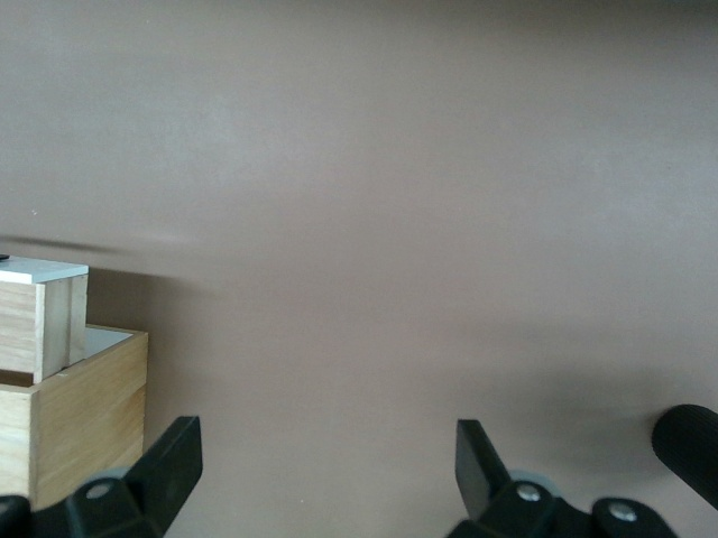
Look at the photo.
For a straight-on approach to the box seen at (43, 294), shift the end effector 29.3 cm to the left and 0.8 cm up.
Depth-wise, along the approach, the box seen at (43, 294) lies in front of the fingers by 25.4 cm.
